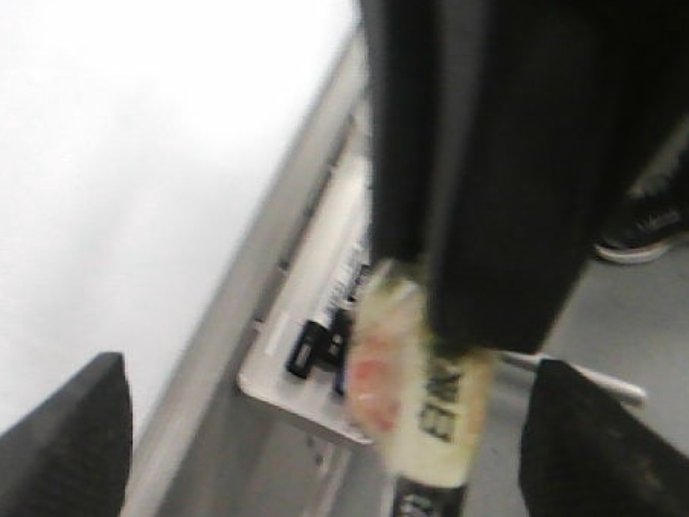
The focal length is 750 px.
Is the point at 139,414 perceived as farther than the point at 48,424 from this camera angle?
Yes

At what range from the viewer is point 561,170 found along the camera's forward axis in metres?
0.12

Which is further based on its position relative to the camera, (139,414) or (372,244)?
(139,414)

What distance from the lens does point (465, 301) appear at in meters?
0.14

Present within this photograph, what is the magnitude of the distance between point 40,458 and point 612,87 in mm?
92

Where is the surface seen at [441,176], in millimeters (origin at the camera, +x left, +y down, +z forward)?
(-17, -15, 134)

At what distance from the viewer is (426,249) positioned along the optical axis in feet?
0.48

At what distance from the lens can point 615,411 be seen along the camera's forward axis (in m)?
0.10

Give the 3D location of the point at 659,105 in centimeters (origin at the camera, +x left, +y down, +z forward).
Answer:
(-4.9, -2.4, 11.8)

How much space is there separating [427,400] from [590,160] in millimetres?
55

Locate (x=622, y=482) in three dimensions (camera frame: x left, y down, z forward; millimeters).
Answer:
(-31, 25, 88)

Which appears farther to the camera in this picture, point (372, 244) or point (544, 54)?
point (372, 244)

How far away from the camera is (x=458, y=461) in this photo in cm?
14.8

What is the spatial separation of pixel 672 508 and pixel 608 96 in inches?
2.41

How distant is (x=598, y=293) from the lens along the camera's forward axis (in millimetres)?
1274

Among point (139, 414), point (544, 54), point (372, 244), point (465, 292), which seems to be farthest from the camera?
point (139, 414)

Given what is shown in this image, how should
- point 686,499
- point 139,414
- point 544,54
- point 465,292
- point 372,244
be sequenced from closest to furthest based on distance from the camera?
1. point 686,499
2. point 544,54
3. point 465,292
4. point 372,244
5. point 139,414

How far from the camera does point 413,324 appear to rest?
0.15 meters

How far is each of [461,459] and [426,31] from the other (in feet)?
0.27

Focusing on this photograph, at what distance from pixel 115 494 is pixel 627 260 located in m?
1.28

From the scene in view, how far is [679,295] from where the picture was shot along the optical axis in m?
1.26

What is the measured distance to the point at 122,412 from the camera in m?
0.11

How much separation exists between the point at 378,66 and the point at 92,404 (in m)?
0.08
